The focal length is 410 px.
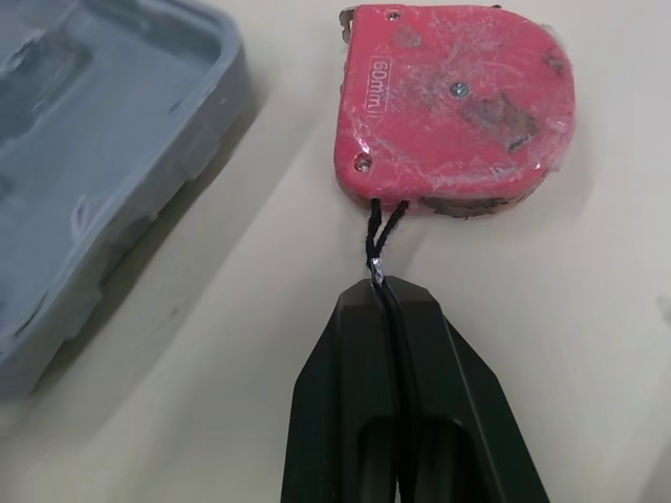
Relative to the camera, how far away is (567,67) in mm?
99

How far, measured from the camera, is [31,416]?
9.7cm

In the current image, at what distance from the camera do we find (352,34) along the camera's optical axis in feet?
0.352

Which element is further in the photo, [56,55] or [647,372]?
[56,55]

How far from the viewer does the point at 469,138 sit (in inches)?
3.77

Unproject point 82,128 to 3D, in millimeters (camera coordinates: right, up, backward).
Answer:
(-77, 36, -121)

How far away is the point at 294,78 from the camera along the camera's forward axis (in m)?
0.124

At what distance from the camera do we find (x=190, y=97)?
0.099m

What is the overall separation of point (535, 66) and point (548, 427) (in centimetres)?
8.3

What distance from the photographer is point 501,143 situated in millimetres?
95

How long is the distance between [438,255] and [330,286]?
0.092 ft

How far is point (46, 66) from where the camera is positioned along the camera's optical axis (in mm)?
130

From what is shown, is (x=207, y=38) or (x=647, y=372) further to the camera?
(x=207, y=38)

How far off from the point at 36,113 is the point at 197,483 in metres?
0.117

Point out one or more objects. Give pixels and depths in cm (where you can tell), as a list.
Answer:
- tape measure (456,105): 9.8 cm
- thin black cord (373,228)

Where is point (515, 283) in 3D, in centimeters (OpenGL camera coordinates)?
(4.2, -0.8, -9.9)

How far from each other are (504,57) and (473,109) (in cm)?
1.7

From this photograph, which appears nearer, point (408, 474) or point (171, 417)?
point (408, 474)
